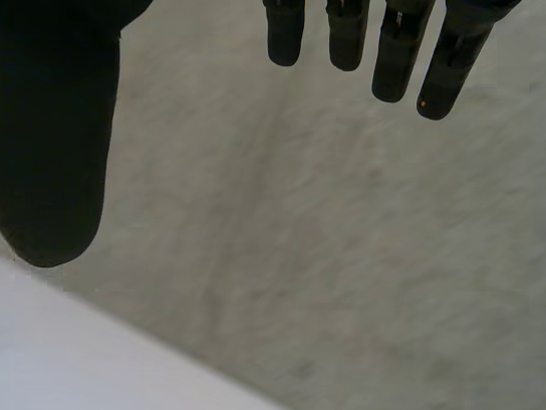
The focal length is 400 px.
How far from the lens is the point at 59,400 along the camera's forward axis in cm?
48.8

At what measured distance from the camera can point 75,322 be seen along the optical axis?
2.135ft

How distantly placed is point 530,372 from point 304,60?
1.897ft

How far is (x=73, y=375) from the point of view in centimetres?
53.6

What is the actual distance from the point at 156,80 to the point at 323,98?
1.036 ft

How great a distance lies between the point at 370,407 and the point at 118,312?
459 mm

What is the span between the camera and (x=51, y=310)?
0.657 metres

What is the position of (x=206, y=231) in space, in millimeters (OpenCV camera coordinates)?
(-116, 46, 686)

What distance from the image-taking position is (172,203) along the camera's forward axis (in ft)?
2.315

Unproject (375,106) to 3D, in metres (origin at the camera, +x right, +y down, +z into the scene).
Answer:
(0.164, -0.157, 0.632)

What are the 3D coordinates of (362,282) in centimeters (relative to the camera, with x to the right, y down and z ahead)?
(14.0, 12.1, 61.6)

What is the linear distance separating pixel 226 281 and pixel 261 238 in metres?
0.096

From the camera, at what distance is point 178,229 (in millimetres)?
699

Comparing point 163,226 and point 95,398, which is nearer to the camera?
point 95,398

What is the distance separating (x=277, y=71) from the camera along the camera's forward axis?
0.676 metres

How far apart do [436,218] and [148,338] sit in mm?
518

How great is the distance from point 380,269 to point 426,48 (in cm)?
35.1

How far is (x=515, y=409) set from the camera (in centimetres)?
55.1

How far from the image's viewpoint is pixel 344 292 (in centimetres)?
62.1

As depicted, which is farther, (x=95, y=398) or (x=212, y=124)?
(x=212, y=124)
